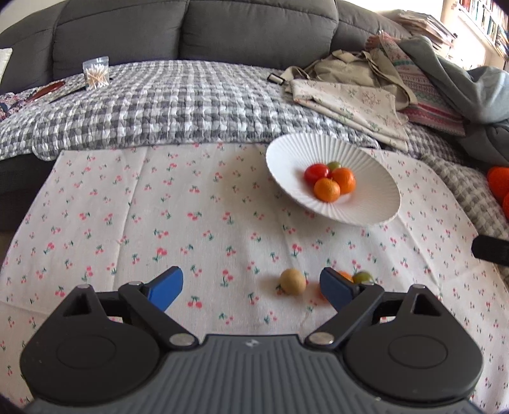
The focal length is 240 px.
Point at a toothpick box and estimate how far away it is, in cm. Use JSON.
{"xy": [95, 72], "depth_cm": 41.5}
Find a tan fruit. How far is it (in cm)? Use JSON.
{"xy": [293, 281], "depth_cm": 22.2}
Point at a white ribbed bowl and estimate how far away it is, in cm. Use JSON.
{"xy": [375, 204], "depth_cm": 31.7}
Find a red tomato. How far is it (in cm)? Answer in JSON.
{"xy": [316, 173], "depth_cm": 33.5}
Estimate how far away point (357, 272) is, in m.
0.259
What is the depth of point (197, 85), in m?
0.451
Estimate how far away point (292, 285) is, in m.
0.222
